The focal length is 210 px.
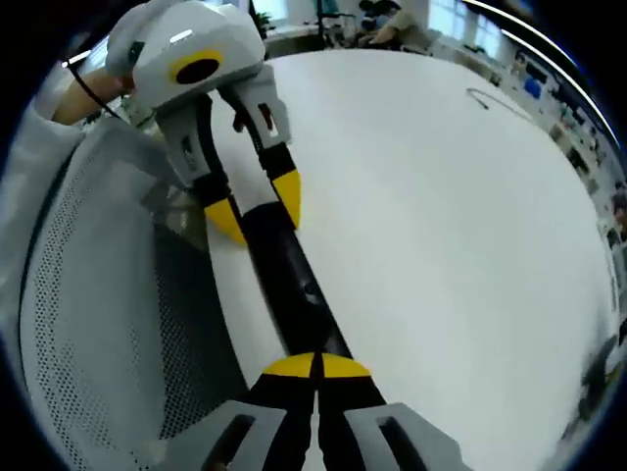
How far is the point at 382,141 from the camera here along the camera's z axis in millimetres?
218

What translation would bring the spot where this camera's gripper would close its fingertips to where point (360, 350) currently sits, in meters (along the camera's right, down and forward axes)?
(0.022, 0.017, 0.010)

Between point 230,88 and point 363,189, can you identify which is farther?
point 363,189

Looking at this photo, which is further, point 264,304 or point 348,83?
point 348,83

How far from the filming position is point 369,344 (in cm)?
13.8

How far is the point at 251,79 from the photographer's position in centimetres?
10.2

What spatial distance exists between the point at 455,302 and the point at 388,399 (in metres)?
0.096

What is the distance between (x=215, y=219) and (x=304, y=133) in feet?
0.538

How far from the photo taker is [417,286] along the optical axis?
0.151 meters

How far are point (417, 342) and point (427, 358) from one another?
0.055 feet

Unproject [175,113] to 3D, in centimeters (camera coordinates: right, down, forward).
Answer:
(-9.8, -9.8, 9.7)

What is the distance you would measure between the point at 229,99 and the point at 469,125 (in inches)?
15.10

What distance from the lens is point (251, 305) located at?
15.5 cm

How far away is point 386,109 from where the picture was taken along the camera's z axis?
252 mm

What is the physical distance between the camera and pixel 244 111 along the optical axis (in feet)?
0.385

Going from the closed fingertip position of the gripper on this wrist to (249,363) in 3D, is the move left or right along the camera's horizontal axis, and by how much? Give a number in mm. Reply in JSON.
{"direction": "left", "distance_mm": 61}

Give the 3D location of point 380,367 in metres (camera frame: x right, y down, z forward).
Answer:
(0.049, 0.086, 0.131)

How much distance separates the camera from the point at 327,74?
0.329m

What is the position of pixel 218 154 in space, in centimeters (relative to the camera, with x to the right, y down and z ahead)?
(-12.7, -12.9, 23.3)

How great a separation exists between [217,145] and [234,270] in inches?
7.69

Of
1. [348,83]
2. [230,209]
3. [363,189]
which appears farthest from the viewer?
[348,83]

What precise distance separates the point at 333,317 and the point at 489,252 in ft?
0.560

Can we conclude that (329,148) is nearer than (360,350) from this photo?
No

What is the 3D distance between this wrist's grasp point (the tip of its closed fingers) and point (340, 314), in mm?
25

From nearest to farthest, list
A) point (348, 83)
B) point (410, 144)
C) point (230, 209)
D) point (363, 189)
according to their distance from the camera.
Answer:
point (230, 209), point (363, 189), point (410, 144), point (348, 83)

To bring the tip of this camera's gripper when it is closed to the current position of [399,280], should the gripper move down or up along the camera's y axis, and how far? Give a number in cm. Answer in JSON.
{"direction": "up", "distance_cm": 3.3}

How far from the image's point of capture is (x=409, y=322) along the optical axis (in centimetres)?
14.1
